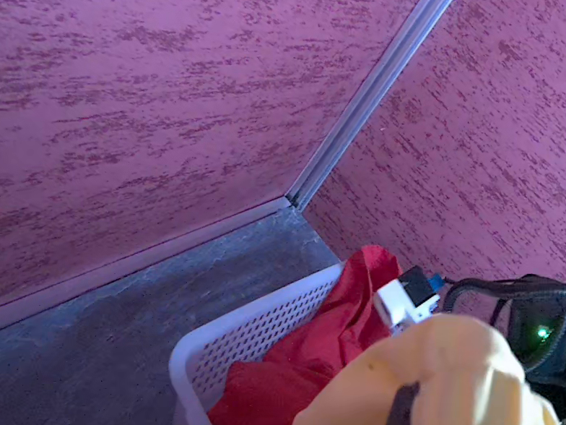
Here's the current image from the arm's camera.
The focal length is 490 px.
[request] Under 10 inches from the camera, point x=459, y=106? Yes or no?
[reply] No
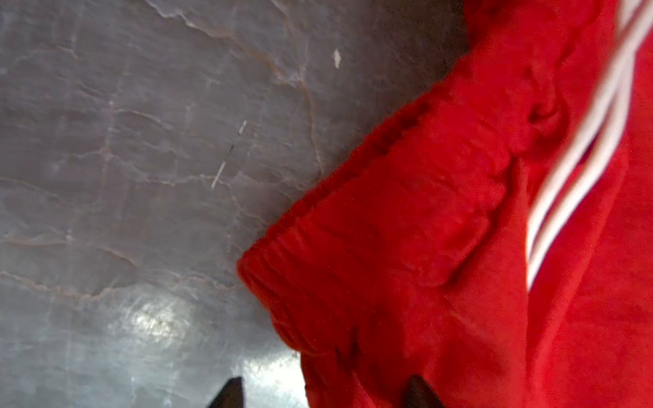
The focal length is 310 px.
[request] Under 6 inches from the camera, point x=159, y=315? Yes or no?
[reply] Yes
